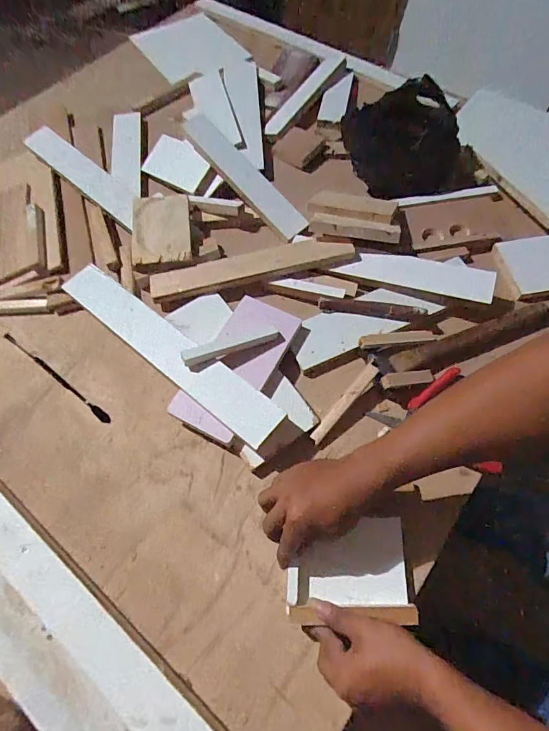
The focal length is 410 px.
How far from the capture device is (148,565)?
0.507 m

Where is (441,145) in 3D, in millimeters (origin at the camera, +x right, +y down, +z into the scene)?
(315, -415, 768)

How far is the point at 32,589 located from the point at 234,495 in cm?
25.2

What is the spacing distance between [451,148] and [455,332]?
398 millimetres

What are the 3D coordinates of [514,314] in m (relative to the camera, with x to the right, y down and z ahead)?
(0.375, -0.081, 0.636)

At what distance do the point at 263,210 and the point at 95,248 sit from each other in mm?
302

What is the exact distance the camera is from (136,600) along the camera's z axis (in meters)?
0.487

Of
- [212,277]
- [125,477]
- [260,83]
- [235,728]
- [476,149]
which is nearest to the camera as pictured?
[235,728]

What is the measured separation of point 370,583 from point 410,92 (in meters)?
0.746

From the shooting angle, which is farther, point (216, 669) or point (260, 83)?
point (260, 83)

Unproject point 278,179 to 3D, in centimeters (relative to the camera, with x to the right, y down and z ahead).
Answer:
(0.8, -39.4, 86.0)

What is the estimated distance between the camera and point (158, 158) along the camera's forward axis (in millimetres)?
776

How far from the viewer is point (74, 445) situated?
22.89 inches

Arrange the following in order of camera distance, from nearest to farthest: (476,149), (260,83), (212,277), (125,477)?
(125,477) → (212,277) → (476,149) → (260,83)

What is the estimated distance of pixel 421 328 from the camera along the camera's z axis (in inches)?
24.89

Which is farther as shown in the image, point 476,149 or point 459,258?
point 476,149

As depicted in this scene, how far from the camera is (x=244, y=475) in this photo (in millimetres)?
553

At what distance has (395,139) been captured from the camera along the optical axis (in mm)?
767

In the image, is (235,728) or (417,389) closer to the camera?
(235,728)

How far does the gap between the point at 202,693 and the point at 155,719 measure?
0.058 m

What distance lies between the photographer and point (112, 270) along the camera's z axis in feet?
2.277

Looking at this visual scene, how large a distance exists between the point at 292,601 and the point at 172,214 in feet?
2.039

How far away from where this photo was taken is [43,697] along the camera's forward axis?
43.7cm
